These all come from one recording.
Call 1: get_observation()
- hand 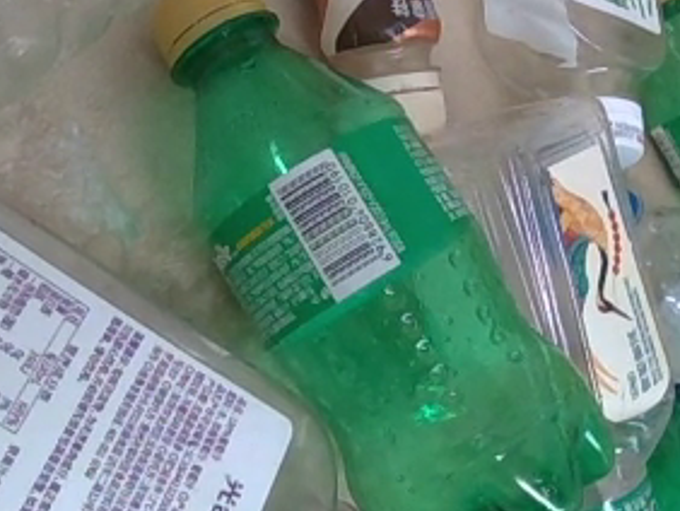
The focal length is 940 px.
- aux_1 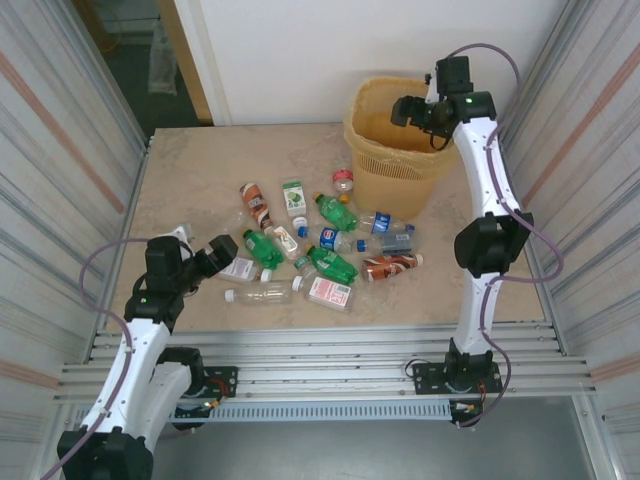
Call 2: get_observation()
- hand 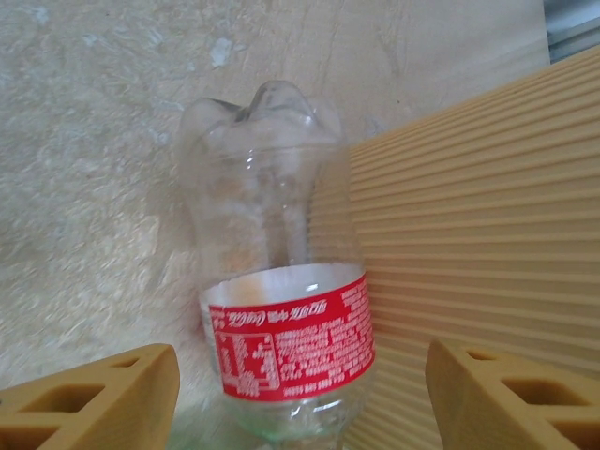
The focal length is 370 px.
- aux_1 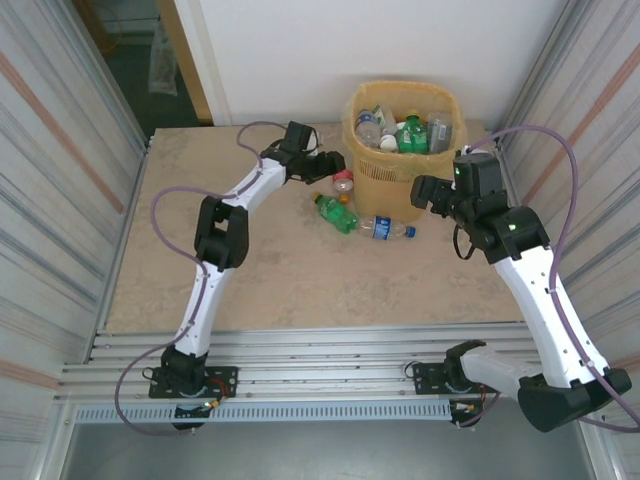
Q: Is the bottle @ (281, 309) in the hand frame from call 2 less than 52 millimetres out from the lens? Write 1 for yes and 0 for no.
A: 0
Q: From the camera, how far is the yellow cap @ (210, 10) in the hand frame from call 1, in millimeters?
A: about 237 millimetres
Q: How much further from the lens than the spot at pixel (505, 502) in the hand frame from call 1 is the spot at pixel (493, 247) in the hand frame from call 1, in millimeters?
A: about 35 millimetres
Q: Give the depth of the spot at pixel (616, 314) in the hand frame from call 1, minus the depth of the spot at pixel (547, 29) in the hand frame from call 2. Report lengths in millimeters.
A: -249 millimetres
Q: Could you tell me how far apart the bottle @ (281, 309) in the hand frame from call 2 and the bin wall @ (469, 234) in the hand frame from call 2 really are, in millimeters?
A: about 65 millimetres
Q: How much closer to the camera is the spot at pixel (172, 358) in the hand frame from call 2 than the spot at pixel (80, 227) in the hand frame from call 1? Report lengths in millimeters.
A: 145 millimetres
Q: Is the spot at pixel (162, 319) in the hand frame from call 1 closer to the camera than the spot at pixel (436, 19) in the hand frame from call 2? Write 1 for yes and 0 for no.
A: 1
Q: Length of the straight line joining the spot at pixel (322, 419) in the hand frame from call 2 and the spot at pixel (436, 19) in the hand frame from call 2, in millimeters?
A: about 300 millimetres
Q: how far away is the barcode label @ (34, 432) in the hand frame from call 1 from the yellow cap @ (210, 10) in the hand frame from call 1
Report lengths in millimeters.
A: about 114 millimetres
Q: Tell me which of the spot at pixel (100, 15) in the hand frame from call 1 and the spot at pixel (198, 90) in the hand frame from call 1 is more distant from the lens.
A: the spot at pixel (198, 90) in the hand frame from call 1
